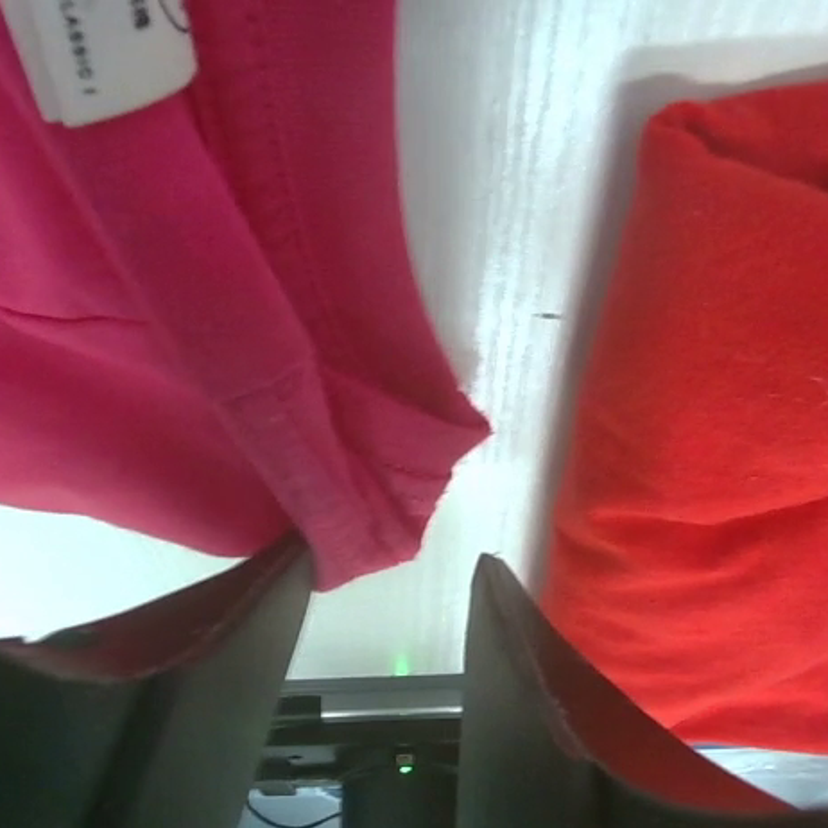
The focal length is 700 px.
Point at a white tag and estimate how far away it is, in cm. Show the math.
Position in the image: (99, 56)
Opposite edges: (22, 63), (196, 63)
Span in pixels = 196 - 22 = 174 px
Actual span ≈ 1.9 cm
Distance from the camera = focal length * actual span / span in pixels = 700 * 1.9 / 174 = 7.6 cm
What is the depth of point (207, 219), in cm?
9.6
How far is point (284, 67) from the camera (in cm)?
8.7
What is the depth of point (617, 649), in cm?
17.2
